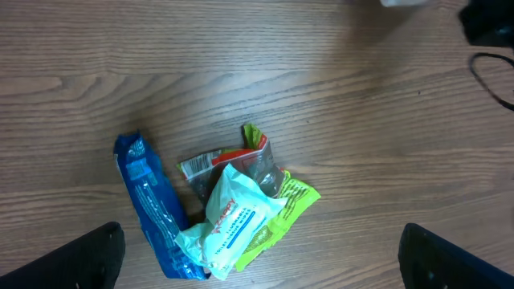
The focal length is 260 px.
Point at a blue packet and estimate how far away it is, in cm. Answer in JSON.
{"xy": [148, 204], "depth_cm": 27.8}
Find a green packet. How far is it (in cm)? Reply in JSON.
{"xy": [293, 200], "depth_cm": 33.2}
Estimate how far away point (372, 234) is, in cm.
38.4
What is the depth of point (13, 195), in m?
0.287
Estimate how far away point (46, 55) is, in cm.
27.8
